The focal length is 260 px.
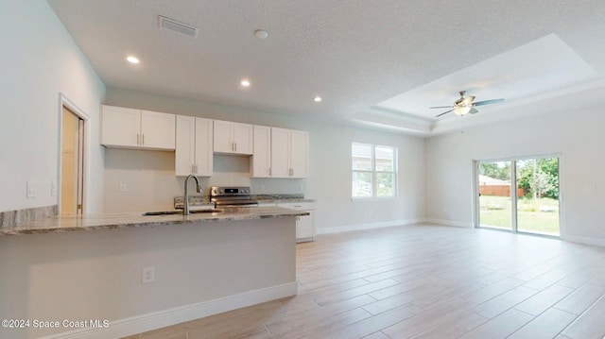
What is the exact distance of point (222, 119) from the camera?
16.4ft

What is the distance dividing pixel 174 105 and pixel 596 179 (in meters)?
7.91

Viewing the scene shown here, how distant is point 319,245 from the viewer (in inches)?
197

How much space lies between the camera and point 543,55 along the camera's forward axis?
3477mm

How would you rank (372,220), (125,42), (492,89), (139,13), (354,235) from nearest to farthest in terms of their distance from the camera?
(139,13)
(125,42)
(492,89)
(354,235)
(372,220)

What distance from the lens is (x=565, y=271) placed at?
3449 millimetres

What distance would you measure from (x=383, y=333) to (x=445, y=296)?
3.61ft

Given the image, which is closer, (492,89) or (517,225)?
(492,89)

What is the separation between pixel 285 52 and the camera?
297 centimetres

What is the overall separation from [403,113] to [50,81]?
6.36 meters

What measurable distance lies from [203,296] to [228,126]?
3112mm

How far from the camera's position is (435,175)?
783 centimetres

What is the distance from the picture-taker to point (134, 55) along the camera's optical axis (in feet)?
9.94

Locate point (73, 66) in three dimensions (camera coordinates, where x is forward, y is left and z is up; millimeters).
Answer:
(2740, 2421, 1088)

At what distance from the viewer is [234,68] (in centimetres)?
338

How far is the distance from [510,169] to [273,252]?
637cm

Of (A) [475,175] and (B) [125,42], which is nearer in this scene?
(B) [125,42]

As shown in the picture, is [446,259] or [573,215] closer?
[446,259]

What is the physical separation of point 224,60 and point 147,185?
8.47 feet

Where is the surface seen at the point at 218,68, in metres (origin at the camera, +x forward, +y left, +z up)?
(3.38, 1.09, 1.32)

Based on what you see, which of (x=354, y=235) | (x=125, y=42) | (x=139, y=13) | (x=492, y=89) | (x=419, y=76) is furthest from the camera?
(x=354, y=235)

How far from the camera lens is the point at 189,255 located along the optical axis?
7.59 ft

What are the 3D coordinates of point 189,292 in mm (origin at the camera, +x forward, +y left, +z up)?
(2305, 1003, -1091)
